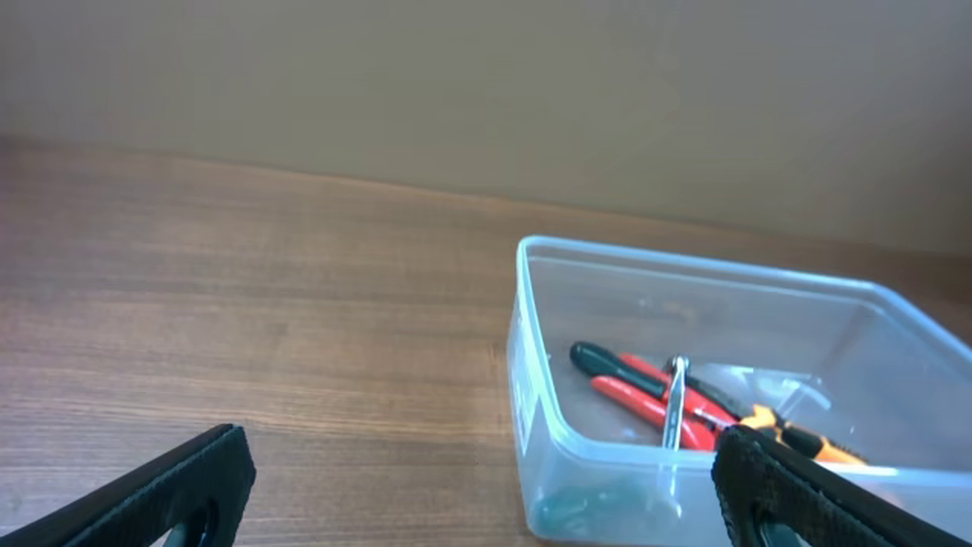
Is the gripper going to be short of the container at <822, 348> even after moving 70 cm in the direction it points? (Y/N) N
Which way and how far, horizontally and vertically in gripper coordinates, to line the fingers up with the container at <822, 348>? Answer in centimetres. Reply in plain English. The gripper should go 28.7 cm to the right and 16.9 cm down.
